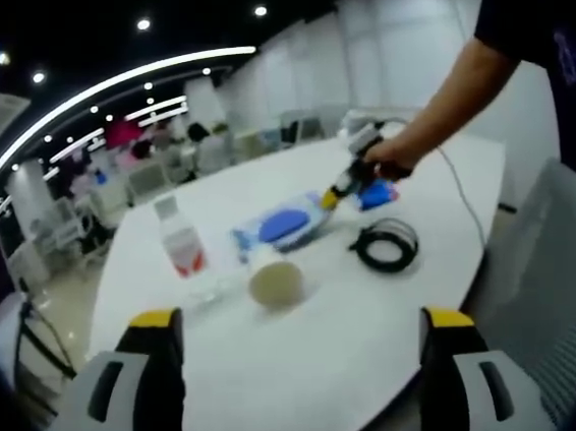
point <257, 122> z-depth = 4.8 m.
point <340, 157> z-depth = 1.0 m.
point <358, 89> z-depth = 2.4 m.
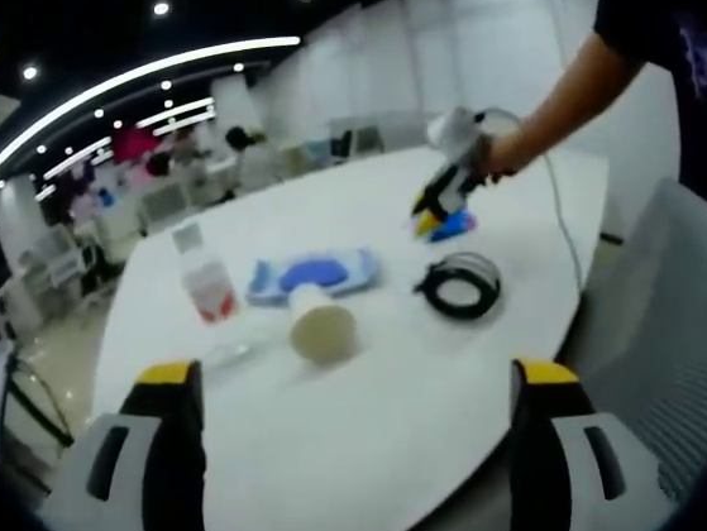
point <375, 285> z-depth = 0.4 m.
point <440, 285> z-depth = 0.4 m.
point <435, 54> z-depth = 2.0 m.
